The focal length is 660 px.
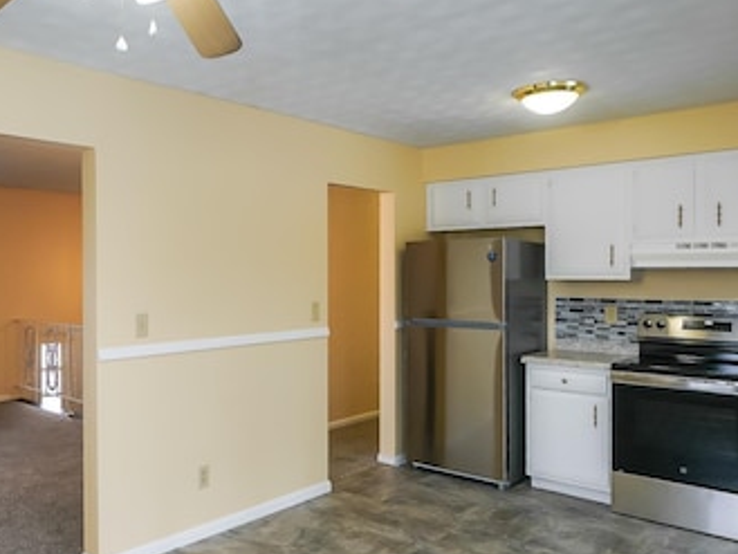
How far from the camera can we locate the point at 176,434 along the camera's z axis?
3.34m

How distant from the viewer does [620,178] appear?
179 inches

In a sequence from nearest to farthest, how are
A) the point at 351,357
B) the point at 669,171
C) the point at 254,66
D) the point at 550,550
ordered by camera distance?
the point at 254,66 < the point at 550,550 < the point at 669,171 < the point at 351,357

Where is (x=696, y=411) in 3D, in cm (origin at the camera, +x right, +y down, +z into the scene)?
(172, 73, 402)

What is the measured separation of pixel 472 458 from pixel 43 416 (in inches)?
162

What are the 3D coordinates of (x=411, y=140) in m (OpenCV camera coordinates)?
(0.27, -0.99, 4.92)

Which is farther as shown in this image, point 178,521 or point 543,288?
point 543,288

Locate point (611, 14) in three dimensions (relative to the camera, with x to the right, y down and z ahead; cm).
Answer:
(87, -98, 269)

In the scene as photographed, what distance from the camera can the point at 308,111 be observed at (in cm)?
393

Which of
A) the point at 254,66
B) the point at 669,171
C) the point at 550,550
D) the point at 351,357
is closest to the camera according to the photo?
the point at 254,66

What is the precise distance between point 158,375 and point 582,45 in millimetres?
2460

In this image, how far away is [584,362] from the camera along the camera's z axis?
4.46 meters

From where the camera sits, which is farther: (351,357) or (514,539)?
(351,357)

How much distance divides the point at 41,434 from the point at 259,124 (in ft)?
11.8

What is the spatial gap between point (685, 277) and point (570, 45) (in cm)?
219

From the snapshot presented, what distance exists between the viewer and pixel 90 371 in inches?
118

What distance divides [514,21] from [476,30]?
15 cm

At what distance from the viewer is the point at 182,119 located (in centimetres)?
338

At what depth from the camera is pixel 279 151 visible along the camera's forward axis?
3994 mm

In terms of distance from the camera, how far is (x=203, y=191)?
138 inches

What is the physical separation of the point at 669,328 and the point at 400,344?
170 centimetres

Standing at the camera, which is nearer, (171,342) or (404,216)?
(171,342)

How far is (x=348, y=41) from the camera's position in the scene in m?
2.79
